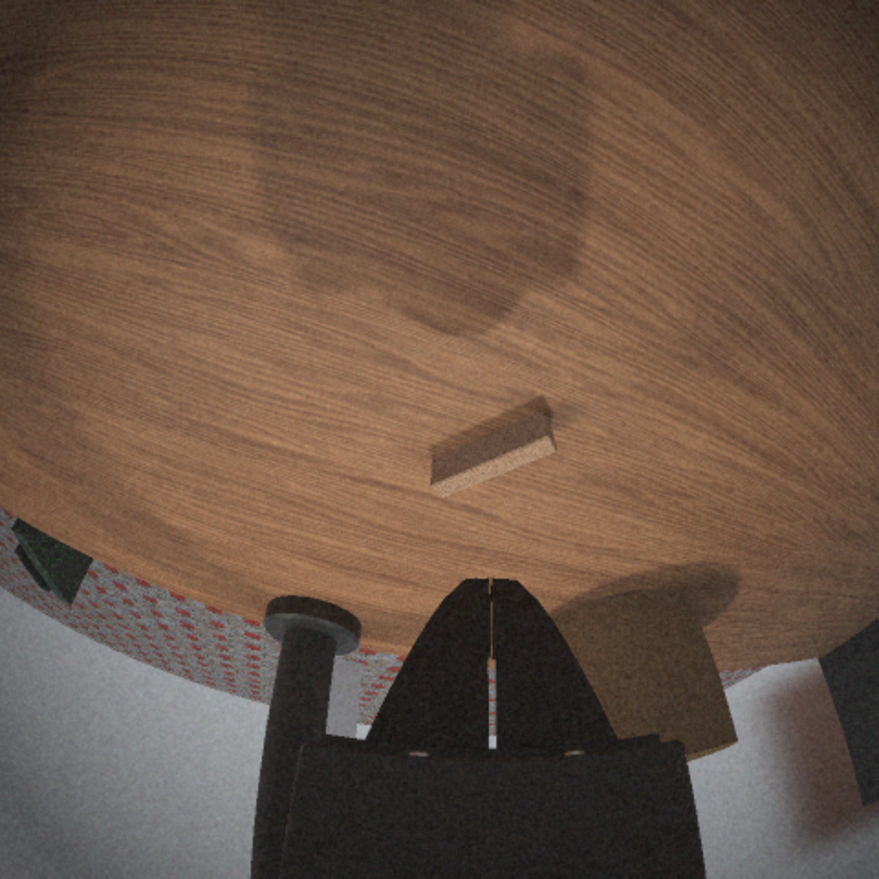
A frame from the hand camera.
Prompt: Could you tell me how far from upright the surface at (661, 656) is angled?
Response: 2°.

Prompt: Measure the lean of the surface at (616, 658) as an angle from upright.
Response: 2°.

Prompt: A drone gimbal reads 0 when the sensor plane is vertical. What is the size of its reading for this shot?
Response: 50°.

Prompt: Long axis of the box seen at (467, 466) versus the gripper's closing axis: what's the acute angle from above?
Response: 31°.

